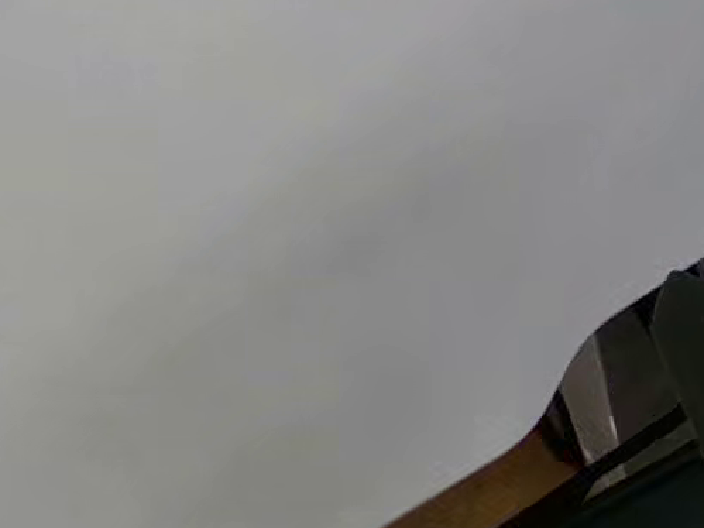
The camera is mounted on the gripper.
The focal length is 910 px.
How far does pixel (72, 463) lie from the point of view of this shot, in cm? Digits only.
35.8
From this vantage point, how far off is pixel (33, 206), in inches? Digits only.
12.9
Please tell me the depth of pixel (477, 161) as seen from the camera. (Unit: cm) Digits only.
32.6
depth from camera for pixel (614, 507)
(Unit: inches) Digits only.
14.7
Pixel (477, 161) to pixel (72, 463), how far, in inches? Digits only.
7.8
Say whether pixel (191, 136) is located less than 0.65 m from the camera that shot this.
Yes.
